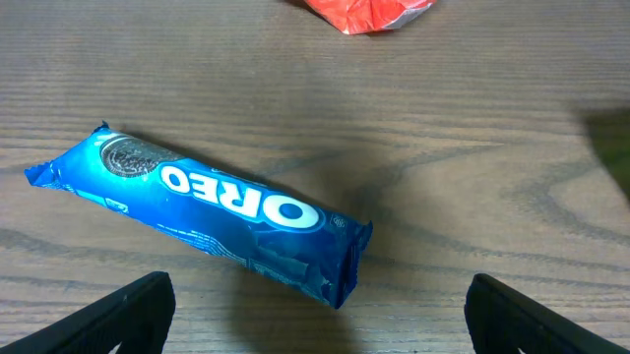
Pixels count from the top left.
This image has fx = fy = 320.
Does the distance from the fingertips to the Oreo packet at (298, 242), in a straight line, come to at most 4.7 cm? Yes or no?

No

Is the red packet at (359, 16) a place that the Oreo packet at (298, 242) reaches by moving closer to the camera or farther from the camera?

Farther

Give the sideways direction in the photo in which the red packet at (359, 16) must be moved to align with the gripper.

Left

